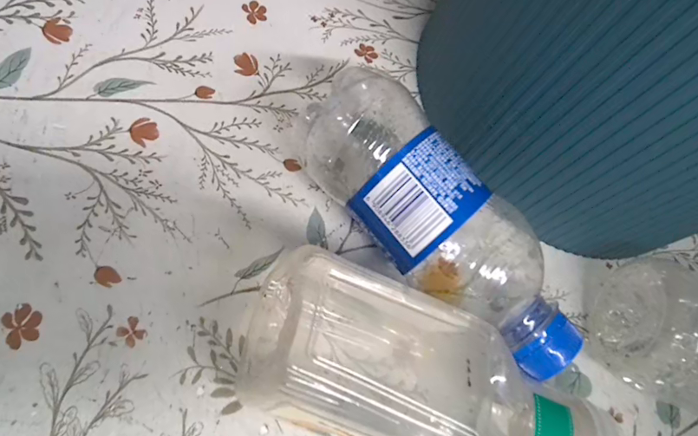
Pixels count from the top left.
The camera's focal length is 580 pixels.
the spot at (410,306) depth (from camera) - 0.24 metres
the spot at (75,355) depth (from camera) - 0.24 metres
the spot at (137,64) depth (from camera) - 0.30 metres
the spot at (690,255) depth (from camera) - 0.40 metres
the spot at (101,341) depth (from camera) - 0.24 metres
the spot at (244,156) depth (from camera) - 0.30 metres
